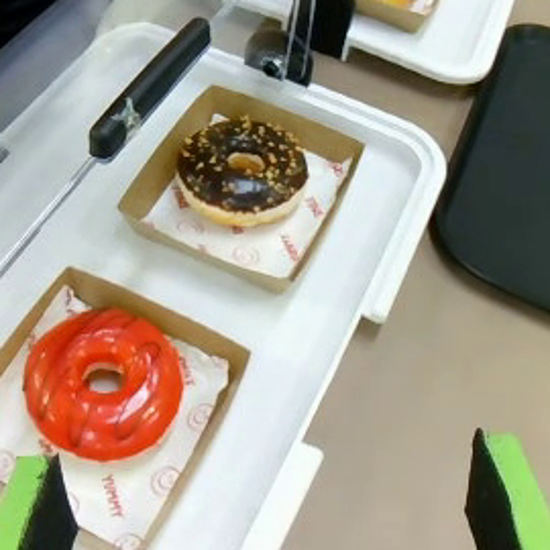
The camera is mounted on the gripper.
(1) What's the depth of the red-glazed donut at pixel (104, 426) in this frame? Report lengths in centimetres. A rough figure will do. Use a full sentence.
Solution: From the viewpoint of this photo, the red-glazed donut at pixel (104, 426) is 40 cm away.
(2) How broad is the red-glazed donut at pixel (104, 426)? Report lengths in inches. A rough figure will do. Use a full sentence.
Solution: Measured across, the red-glazed donut at pixel (104, 426) comes to 4 in.
